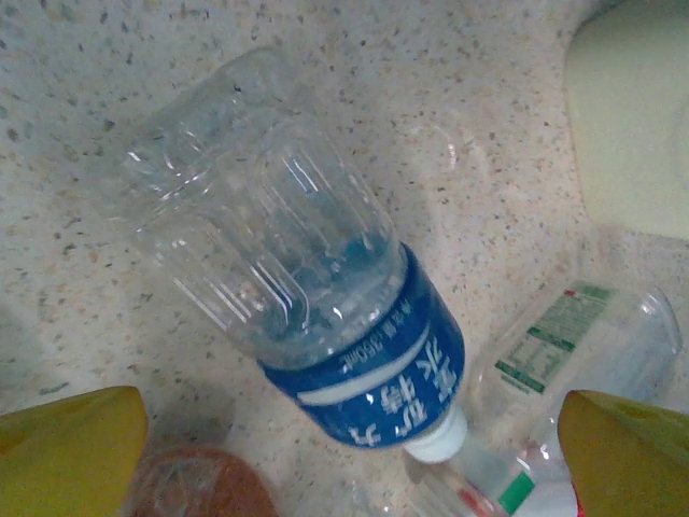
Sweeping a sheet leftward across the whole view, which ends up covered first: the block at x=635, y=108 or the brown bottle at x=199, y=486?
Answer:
The block
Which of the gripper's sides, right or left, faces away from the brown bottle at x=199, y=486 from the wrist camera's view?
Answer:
Right
